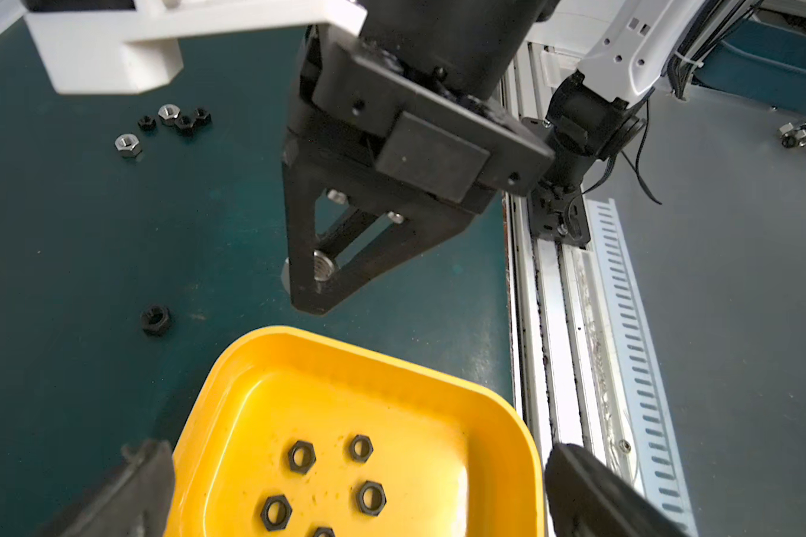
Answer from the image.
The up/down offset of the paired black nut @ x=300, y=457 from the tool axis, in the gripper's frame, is 200 millimeters down.
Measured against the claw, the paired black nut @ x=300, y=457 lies left.
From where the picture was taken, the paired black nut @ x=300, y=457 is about 317 millimeters away.
